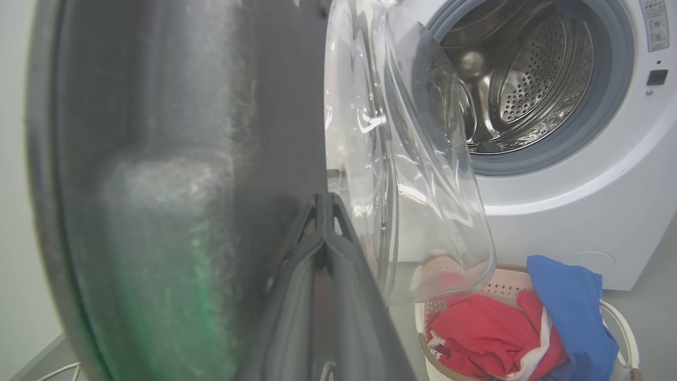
Point (607,227) has a depth from the camera of 47cm.
Looking through the camera, point (616,103) is about 39cm away.
The z-distance from the camera to point (577,112) is 43cm.
The z-distance from the camera to point (542,311) is 43cm.
Point (605,265) lies at roughly 51cm from the camera.
The depth of point (617,339) is 36cm.
Point (584,178) lies at roughly 46cm from the camera.
